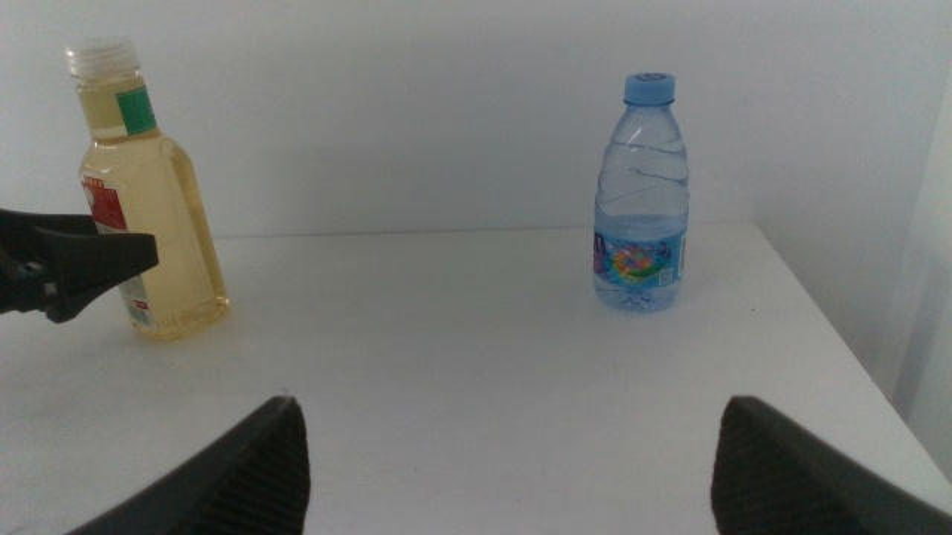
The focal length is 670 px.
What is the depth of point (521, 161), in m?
0.621
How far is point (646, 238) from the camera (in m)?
0.463
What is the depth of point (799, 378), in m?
0.418
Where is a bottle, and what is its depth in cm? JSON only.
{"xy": [137, 176], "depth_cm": 44.1}
